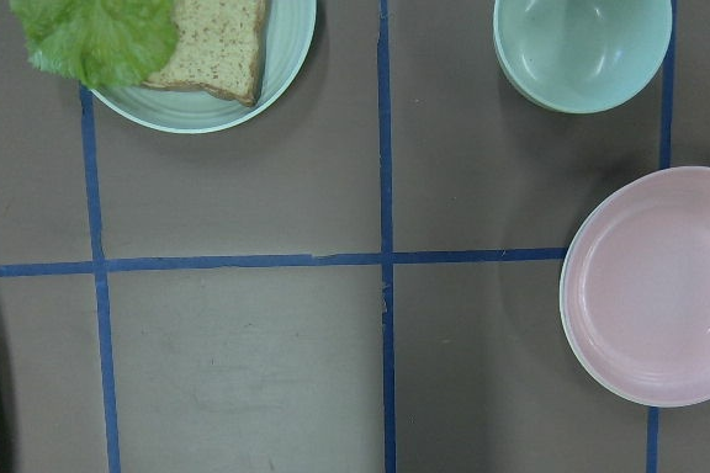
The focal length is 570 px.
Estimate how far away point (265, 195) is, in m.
0.481
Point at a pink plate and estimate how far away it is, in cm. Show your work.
Pixel: (666, 277)
Edges: (665, 170), (665, 405)
Size in pixels = 405 - 170 = 235 px
True size ≈ 20.0 cm
Distance = focal length × true size / size in pixels = 570 × 20.0 / 235 = 48.5 cm
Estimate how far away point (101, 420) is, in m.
0.496
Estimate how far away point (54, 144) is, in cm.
46.7
